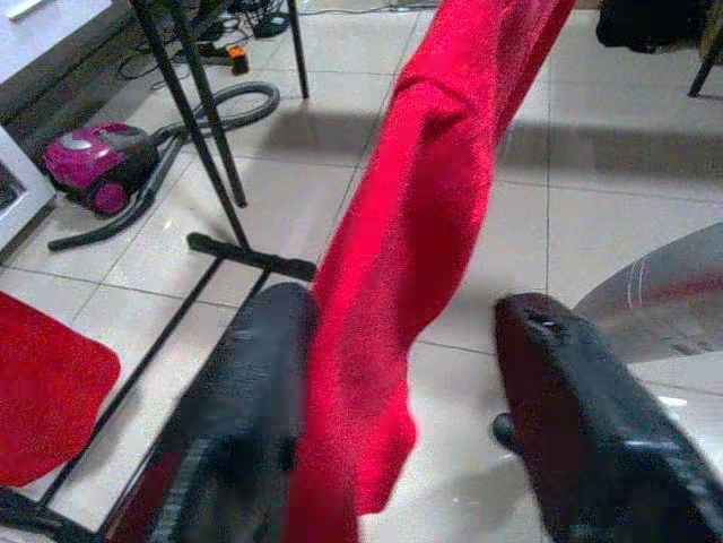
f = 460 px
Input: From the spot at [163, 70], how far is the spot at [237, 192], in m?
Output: about 0.448 metres
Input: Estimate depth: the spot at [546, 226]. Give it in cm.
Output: about 110.5 centimetres
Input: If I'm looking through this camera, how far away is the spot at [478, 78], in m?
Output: about 0.114 metres
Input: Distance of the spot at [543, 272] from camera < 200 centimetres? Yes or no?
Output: yes
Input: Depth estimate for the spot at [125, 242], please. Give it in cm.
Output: about 118.0 centimetres
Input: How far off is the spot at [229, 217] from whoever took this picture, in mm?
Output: about 1001 millimetres
